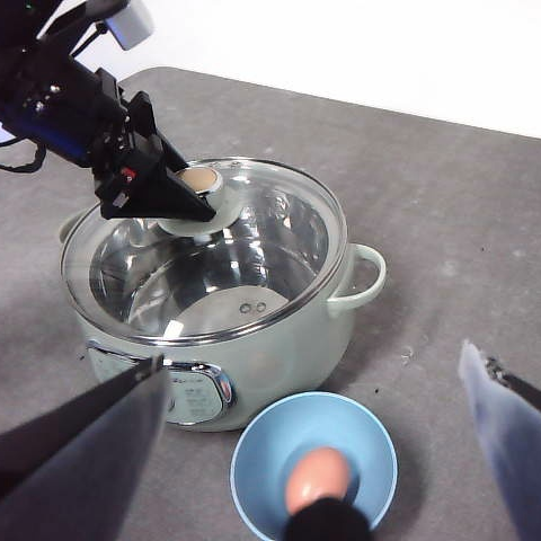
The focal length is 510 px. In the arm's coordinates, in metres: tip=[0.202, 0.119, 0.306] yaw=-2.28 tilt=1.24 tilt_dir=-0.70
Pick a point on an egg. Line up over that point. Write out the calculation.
Egg: at (317, 479)
Where the gripper would land: below the image
Offset right in the image ≈ -0.003 m
Offset up in the image ≈ 0.102 m
Image right, in the arm's axes = (cos(yaw), sin(yaw)) = (cos(-2.28), sin(-2.28)) = (-0.651, -0.759)
Image up, in the arm's axes = (-sin(yaw), cos(yaw)) = (0.759, -0.651)
Move = offset right × image right + offset up × image up = -0.003 × (-0.651, -0.759) + 0.102 × (0.759, -0.651) = (0.079, -0.064) m
Target = tip + move = (0.202, 0.119) + (0.079, -0.064) = (0.281, 0.055) m
Length of the move = √(0.079² + (-0.064)²) = 0.102 m
Lined up before the move (within 0.02 m)? 0.102 ≥ 0.02, so no
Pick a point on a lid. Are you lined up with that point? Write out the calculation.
Lid: at (211, 272)
Where the gripper would land: below the image
Offset right in the image ≈ -0.115 m
Offset up in the image ≈ 0.310 m
Image right, in the arm's axes = (cos(yaw), sin(yaw)) = (cos(-2.28), sin(-2.28)) = (-0.651, -0.759)
Image up, in the arm's axes = (-sin(yaw), cos(yaw)) = (0.759, -0.651)
Move = offset right × image right + offset up × image up = -0.115 × (-0.651, -0.759) + 0.310 × (0.759, -0.651) = (0.310, -0.115) m
Target = tip + move = (0.202, 0.119) + (0.310, -0.115) = (0.512, 0.004) m
Length of the move = √(0.310² + (-0.115)²) = 0.331 m
Lined up (within 0.02 m)? 0.331 ≥ 0.02, so no
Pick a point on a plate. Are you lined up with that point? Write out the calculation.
Plate: at (249, 452)
Where the gripper would land: below the image
Offset right in the image ≈ -0.054 m
Offset up in the image ≈ 0.118 m
Image right, in the arm's axes = (cos(yaw), sin(yaw)) = (cos(-2.28), sin(-2.28)) = (-0.651, -0.759)
Image up, in the arm's axes = (-sin(yaw), cos(yaw)) = (0.759, -0.651)
Move = offset right × image right + offset up × image up = -0.054 × (-0.651, -0.759) + 0.118 × (0.759, -0.651) = (0.125, -0.036) m
Target = tip + move = (0.202, 0.119) + (0.125, -0.036) = (0.327, 0.083) m
Length of the move = √(0.125² + (-0.036)²) = 0.130 m
Lined up (within 0.02 m)? 0.130 ≥ 0.02, so no
